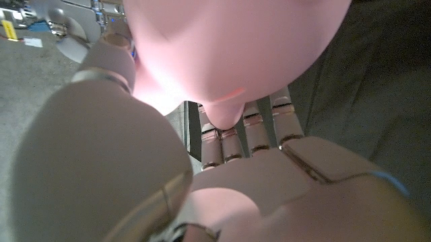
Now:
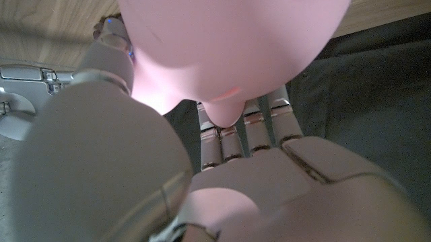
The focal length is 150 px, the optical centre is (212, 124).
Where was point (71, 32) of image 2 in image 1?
out of view
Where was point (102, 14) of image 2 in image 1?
out of view
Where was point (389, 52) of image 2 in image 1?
out of view
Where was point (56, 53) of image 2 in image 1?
out of view
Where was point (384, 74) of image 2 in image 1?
out of view
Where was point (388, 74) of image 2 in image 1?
out of view
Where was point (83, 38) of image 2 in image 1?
out of view
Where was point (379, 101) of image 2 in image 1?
out of view
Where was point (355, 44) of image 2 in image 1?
out of view
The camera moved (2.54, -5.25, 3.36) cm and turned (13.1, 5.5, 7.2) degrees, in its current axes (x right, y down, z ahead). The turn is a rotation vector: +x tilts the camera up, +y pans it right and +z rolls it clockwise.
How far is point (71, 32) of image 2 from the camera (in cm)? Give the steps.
In image 1: out of view, so can't triangulate
Depth by eye ≈ 31.6 cm
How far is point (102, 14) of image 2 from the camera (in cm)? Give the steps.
In image 1: out of view, so can't triangulate
Depth by eye ≈ 26.8 cm
